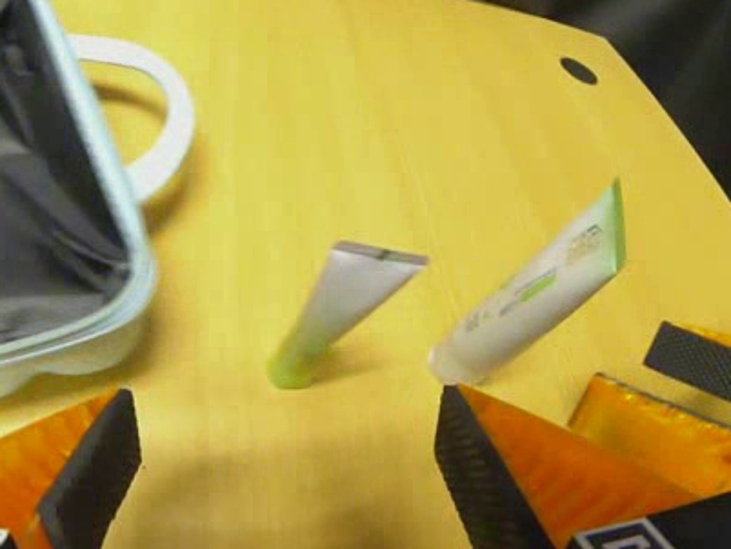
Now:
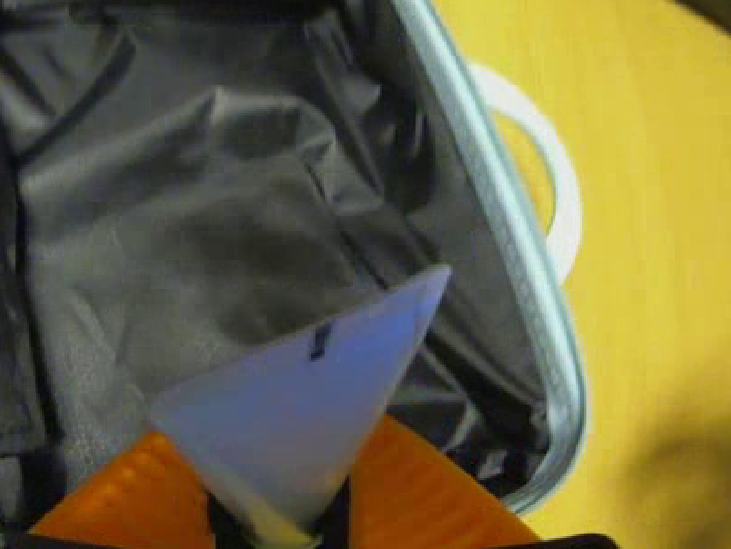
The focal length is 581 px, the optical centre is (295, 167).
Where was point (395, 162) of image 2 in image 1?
[39, 121]
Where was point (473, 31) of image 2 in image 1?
[165, 39]
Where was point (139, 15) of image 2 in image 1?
out of view
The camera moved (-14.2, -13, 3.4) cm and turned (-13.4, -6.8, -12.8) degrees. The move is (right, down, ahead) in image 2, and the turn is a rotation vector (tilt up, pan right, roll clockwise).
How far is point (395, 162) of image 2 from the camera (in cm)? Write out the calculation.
Same point in image 1: (39, 121)
Lens distortion: too large to triangulate
Estimated depth ~ 27.8 cm
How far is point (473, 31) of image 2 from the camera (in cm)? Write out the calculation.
Same point in image 1: (165, 39)
Lens distortion: too large to triangulate
Estimated depth ~ 39.6 cm
